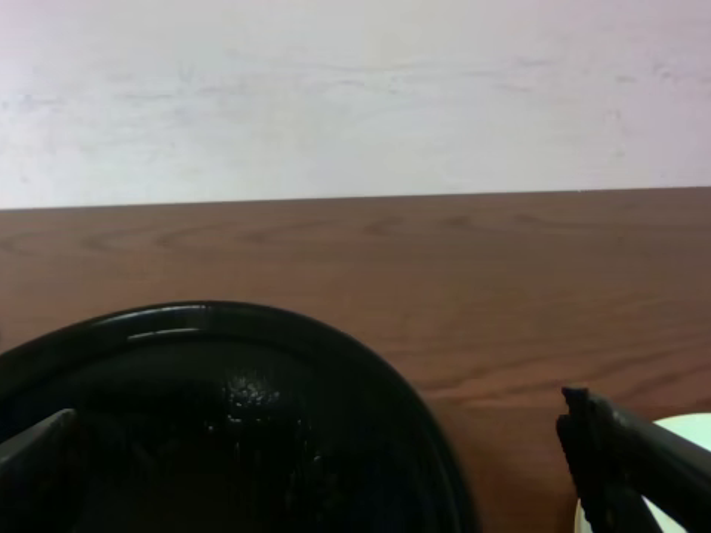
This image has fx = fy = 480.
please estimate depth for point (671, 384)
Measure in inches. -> Depth: 13.3 inches.
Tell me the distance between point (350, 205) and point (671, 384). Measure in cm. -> Straight line: 37.4 centimeters.
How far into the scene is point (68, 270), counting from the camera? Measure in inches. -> It's about 18.6 inches away.
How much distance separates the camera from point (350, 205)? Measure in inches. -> 23.6 inches from the camera.
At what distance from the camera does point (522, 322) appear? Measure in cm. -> Roughly 39.8 centimeters.
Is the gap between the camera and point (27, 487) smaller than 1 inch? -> nope
